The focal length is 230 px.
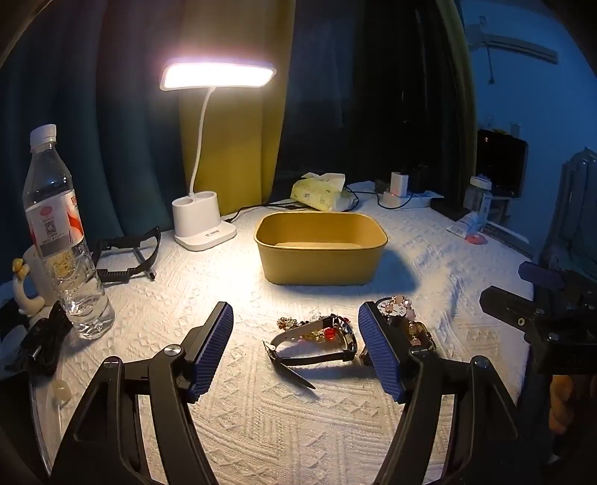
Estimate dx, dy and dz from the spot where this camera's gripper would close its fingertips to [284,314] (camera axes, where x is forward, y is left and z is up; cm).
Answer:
(10.4, 1.2, -4.0)

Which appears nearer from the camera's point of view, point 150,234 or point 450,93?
point 150,234

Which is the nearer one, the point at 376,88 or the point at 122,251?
the point at 122,251

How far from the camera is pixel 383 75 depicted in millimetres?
878

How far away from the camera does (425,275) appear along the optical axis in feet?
0.944

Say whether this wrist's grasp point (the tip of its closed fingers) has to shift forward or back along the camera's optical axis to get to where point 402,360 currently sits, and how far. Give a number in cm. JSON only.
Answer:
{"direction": "back", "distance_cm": 6.3}

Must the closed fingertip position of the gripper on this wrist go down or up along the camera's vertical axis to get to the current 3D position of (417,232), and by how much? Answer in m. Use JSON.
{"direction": "up", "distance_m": 0.058}

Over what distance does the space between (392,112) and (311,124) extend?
541 millimetres

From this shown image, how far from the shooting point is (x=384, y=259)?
12.92 inches

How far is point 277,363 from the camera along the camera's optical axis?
16.7 cm

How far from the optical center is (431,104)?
813 mm

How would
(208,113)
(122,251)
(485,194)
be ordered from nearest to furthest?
1. (122,251)
2. (208,113)
3. (485,194)

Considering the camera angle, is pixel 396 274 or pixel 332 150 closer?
pixel 396 274

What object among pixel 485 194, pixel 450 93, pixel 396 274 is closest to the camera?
pixel 396 274

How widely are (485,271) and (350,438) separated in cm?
33.9

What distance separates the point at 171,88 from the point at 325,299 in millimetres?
304

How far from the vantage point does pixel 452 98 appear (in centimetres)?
72.1

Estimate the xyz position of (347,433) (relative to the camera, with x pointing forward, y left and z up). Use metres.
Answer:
(0.118, -0.037, -0.134)

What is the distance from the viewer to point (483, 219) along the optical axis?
44.7 centimetres

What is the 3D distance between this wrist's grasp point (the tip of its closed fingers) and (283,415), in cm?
9.1

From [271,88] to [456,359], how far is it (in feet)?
1.759

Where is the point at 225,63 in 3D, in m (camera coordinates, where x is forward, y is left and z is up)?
(0.193, 0.080, 0.206)

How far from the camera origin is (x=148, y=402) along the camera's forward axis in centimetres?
12.3

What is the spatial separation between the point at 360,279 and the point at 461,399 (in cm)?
22.2

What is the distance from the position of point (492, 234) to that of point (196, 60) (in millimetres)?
630

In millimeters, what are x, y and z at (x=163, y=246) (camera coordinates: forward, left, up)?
(362, 236, -5)

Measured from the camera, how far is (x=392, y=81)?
34.18 inches
